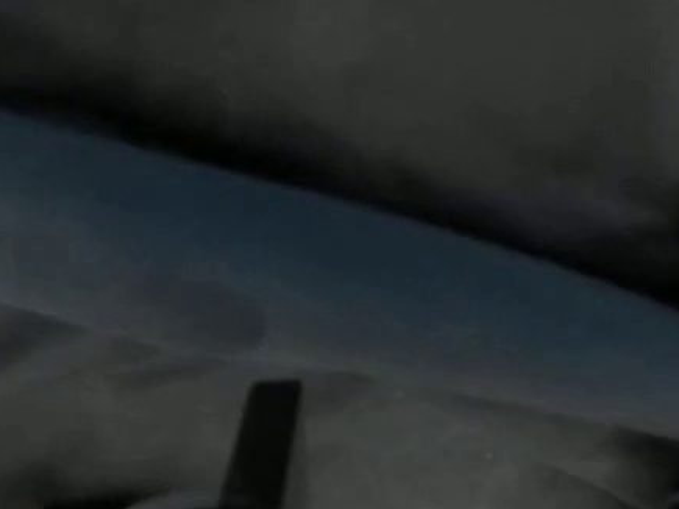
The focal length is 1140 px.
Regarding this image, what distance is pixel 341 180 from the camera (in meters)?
0.20

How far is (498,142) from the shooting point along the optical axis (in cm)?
19.6

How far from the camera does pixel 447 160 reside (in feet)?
0.65

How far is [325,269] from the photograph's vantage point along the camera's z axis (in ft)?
0.60

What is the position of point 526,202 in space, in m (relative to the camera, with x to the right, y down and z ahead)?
(0.033, -0.009, 0.201)

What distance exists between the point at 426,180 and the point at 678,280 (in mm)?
52

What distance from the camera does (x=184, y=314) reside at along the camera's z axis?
0.607 feet

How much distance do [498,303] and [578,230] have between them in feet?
0.09

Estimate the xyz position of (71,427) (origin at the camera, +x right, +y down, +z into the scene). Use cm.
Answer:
(-5.0, 3.2, 21.6)

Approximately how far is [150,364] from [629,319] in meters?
0.09

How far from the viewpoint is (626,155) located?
0.649ft

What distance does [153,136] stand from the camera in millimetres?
192

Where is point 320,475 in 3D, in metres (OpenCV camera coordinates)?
(-0.004, 0.044, 0.224)

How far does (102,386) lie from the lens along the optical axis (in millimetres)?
212

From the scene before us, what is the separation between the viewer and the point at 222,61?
18.6 cm
